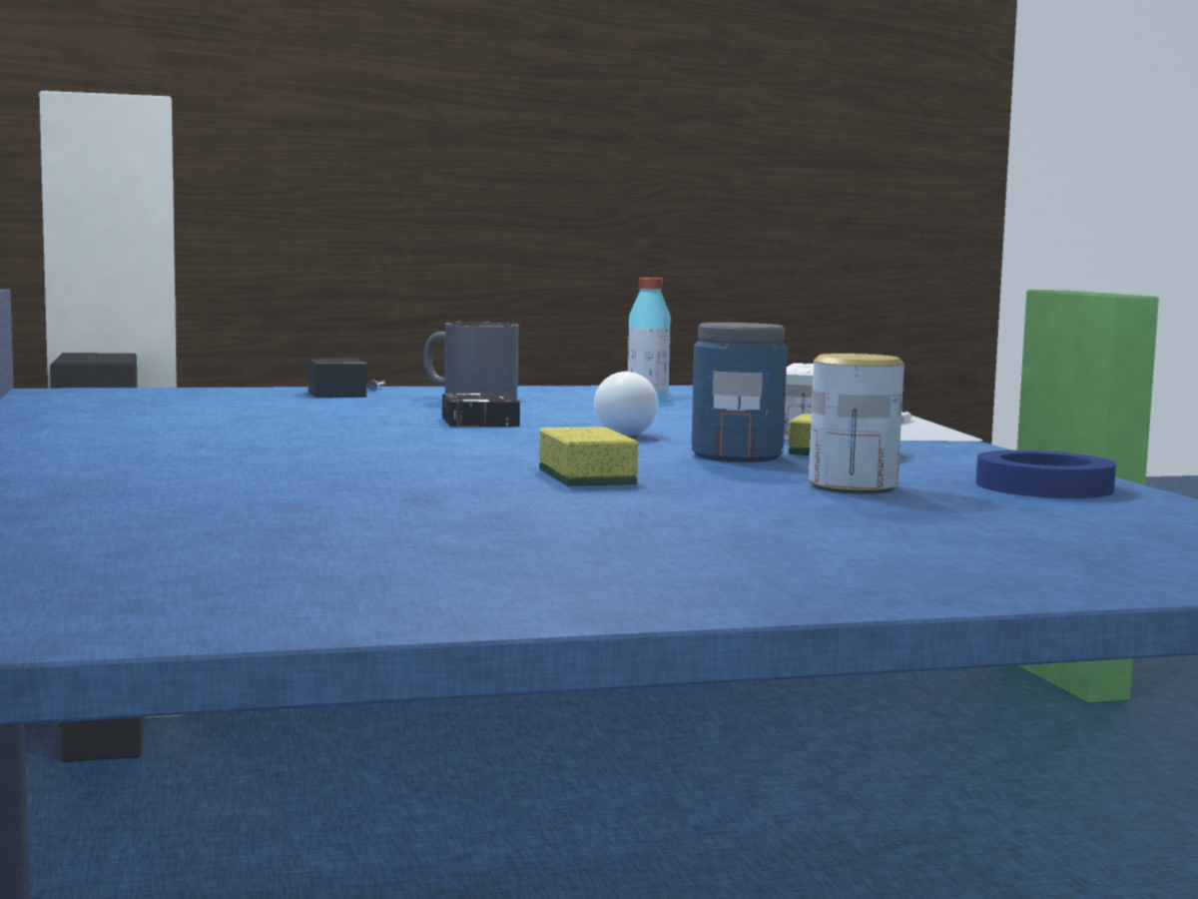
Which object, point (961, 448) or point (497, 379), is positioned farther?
point (497, 379)

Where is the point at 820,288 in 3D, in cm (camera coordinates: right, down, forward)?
(89.4, -65.2, 613.8)

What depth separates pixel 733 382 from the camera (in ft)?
4.566

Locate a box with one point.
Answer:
(480,410)

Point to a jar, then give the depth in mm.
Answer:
(739, 392), 1392 mm

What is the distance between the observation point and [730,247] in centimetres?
580.3

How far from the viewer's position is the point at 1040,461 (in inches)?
52.56

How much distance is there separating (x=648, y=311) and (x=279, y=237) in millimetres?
2971

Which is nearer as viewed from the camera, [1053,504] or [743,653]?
[743,653]

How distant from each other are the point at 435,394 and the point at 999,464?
0.878 meters

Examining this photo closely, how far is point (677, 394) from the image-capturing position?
2.016 m

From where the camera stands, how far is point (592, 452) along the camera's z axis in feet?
4.107

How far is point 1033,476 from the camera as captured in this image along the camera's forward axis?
1.247m

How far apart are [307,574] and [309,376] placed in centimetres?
103.7

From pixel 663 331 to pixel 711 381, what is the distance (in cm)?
50.1

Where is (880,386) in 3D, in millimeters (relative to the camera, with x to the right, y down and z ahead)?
(228, -51, 1229)

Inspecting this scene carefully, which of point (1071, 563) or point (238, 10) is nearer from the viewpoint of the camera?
point (1071, 563)

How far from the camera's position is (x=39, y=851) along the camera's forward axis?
2590 mm

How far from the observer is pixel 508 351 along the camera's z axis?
182.9 centimetres
